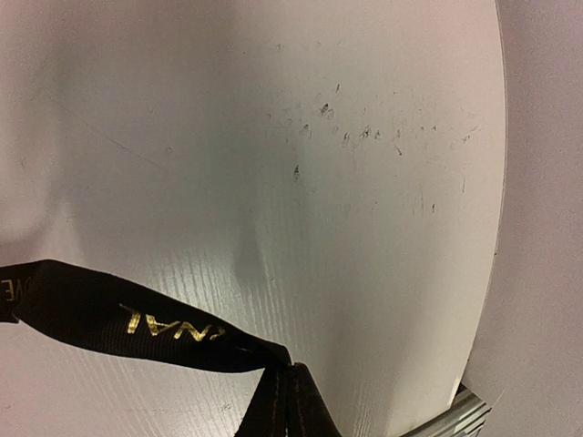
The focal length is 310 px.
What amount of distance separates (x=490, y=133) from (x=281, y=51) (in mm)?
159

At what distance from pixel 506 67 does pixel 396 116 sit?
129 millimetres

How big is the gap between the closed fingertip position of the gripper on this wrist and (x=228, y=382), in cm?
9.2

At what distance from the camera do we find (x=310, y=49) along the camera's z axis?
0.13m

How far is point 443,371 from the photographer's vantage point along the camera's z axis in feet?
0.79

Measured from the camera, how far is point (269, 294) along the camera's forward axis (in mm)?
159

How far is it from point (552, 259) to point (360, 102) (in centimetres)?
20.3

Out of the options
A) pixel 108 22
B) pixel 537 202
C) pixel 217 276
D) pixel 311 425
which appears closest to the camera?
pixel 311 425

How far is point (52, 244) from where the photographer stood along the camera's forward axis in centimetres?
11.7

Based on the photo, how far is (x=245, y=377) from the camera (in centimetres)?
16.9

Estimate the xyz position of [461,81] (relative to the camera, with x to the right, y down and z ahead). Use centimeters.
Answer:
(11.3, -8.9, 16.7)

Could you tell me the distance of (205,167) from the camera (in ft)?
0.44

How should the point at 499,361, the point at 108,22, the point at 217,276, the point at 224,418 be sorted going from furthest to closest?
the point at 499,361 → the point at 224,418 → the point at 217,276 → the point at 108,22

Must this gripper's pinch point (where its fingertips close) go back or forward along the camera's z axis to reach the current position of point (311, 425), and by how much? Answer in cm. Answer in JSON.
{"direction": "back", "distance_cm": 3.3}

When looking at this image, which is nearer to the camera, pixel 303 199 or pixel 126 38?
pixel 126 38

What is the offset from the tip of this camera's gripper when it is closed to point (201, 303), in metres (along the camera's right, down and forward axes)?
(-0.044, -0.009, 0.055)

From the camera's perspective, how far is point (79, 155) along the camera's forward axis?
4.46 inches

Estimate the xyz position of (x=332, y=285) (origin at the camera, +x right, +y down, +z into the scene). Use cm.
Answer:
(2.6, 3.7, 17.0)

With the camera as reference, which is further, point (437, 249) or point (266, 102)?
point (437, 249)

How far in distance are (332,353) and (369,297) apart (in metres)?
0.04

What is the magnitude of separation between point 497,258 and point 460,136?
121 mm

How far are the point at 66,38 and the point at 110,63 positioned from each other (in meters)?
0.03

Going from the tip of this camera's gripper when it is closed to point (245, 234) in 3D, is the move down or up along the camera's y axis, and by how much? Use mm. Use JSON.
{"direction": "up", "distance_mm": 44}

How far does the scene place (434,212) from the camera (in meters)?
0.18

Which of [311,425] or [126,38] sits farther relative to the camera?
[126,38]

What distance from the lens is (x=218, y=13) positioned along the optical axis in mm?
116

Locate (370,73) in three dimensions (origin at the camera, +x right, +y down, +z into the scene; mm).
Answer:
(44, -75, 146)
